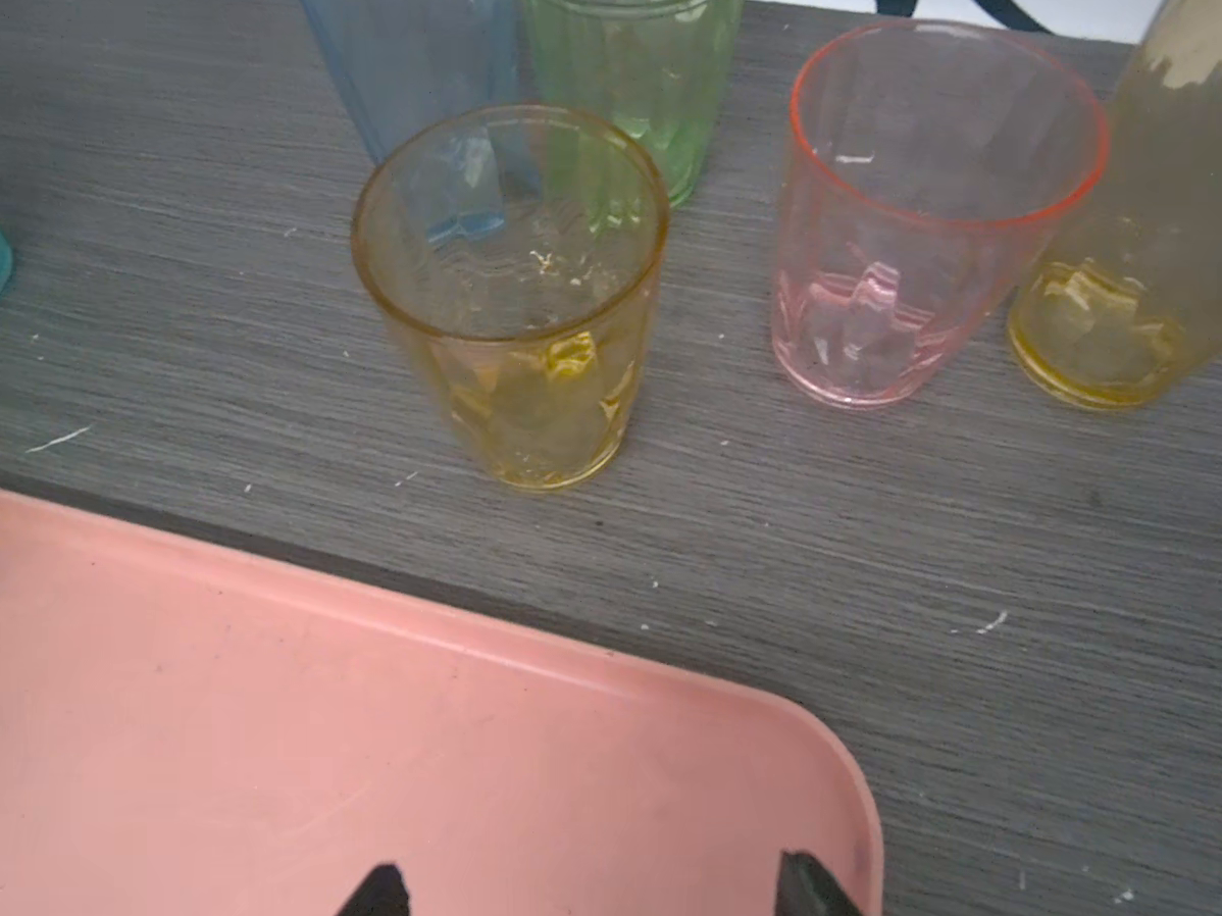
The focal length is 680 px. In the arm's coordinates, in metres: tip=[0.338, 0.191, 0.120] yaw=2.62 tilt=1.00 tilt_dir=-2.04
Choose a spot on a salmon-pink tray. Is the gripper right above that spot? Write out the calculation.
Salmon-pink tray: pixel (41, 867)
Spot straight below the gripper: (625, 902)
Gap right in the image: about -0.169 m
Gap up in the image: about 0.010 m
Image right, in the arm's axes = (cos(yaw), sin(yaw)) = (cos(2.62), sin(2.62)) = (-0.867, 0.498)
Image up, in the arm's axes = (-sin(yaw), cos(yaw)) = (-0.498, -0.867)
Move = gap right * image right + gap up * image up = -0.169 * (-0.867, 0.498) + 0.010 * (-0.498, -0.867) = (0.142, -0.093) m
New position = tip + move = (0.338, 0.191) + (0.142, -0.093) = (0.480, 0.098) m
Length of the move = sqrt(0.142^2 + (-0.093)^2) = 0.170 m
Lined up (within 0.02 m)? 0.170 >= 0.02, so no
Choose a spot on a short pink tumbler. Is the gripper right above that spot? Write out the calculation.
Short pink tumbler: pixel (932, 251)
Spot straight below the gripper: (625, 902)
Gap right in the image: about 0.090 m
Gap up in the image: about 0.138 m
Image right, in the arm's axes = (cos(yaw), sin(yaw)) = (cos(2.62), sin(2.62)) = (-0.867, 0.498)
Image up, in the arm's axes = (-sin(yaw), cos(yaw)) = (-0.498, -0.867)
Move = gap right * image right + gap up * image up = 0.090 * (-0.867, 0.498) + 0.138 * (-0.498, -0.867) = (-0.147, -0.075) m
New position = tip + move = (0.338, 0.191) + (-0.147, -0.075) = (0.191, 0.116) m
Length of the move = sqrt((-0.147)^2 + (-0.075)^2) = 0.165 m
Lined up (within 0.02 m)? 0.165 >= 0.02, so no
